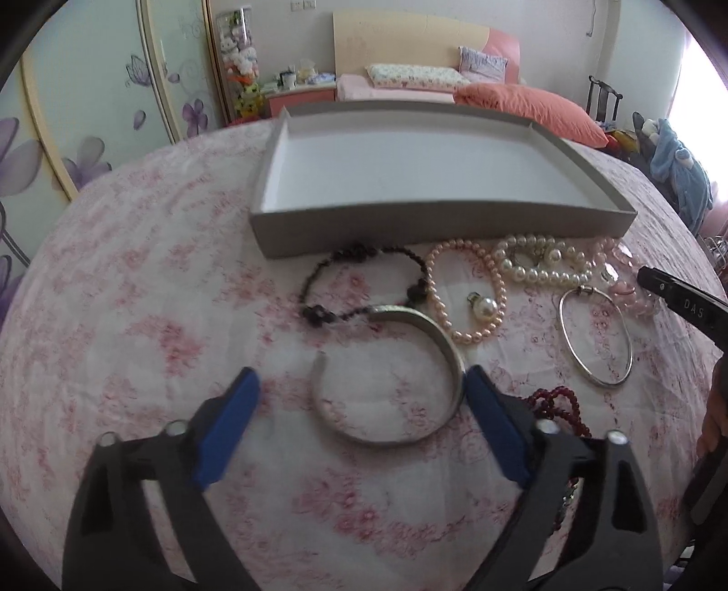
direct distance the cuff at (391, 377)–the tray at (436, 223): 8.9 centimeters
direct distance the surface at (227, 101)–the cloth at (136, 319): 227.8 centimeters
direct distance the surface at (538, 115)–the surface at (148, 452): 137.7 centimeters
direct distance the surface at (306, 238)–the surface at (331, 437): 10.3 centimeters
